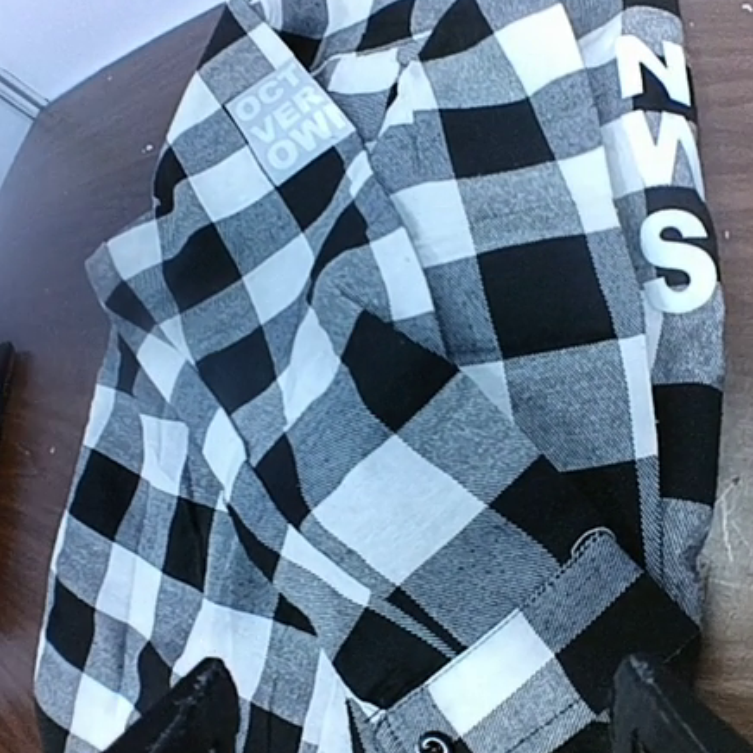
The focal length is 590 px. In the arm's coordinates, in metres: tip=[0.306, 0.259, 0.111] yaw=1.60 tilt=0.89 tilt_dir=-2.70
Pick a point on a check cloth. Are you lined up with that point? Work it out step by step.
Check cloth: at (367, 484)
Where the gripper would land if lowered vertically: (543, 653)
Gap right in the image ≈ -0.048 m
Gap up in the image ≈ 0.053 m
Image right, in the arm's axes = (cos(yaw), sin(yaw)) = (cos(1.60), sin(1.60)) = (-0.029, 1.000)
Image up, in the arm's axes = (-sin(yaw), cos(yaw)) = (-1.000, -0.029)
Move = gap right * image right + gap up * image up = -0.048 * (-0.029, 1.000) + 0.053 * (-1.000, -0.029) = (-0.052, -0.050) m
Goal = tip + move = (0.306, 0.259) + (-0.052, -0.050) = (0.254, 0.209) m
Distance to move = sqrt((-0.052)^2 + (-0.050)^2) = 0.072 m
Lined up (within 0.02 m)? 0.072 >= 0.02, so no
